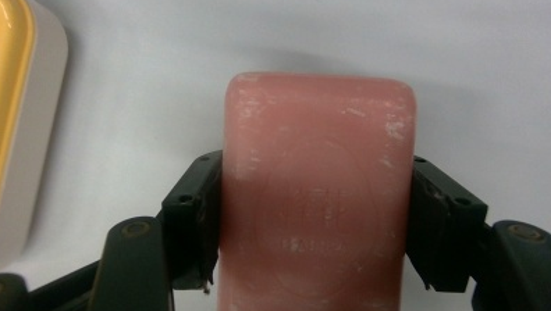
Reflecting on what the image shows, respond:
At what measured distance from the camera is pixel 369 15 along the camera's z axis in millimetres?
147

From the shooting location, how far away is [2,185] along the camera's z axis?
4.84 inches

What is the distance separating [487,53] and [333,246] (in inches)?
5.33

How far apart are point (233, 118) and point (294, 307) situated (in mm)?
47

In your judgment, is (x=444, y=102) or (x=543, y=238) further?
(x=444, y=102)

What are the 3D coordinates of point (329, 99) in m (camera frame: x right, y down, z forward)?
(0.012, -0.013, 0.070)

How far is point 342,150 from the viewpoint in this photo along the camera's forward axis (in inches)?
2.74

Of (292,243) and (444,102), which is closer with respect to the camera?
(292,243)

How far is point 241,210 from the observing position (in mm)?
71

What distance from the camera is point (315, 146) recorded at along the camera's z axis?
0.070m

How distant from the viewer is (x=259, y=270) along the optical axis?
0.234ft

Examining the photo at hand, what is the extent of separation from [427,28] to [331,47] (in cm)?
4.7

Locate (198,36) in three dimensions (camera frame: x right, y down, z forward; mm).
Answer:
(-38, -59, 151)

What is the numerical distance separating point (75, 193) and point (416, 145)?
0.564 feet

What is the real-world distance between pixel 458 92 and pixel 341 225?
0.376ft

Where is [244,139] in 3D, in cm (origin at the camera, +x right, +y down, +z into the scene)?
(-0.7, -0.4, 7.0)

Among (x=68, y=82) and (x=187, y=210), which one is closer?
(x=187, y=210)

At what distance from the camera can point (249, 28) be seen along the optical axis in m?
0.150

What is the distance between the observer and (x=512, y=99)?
0.471 feet

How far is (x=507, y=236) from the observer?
59 millimetres

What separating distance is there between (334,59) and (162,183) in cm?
10.5
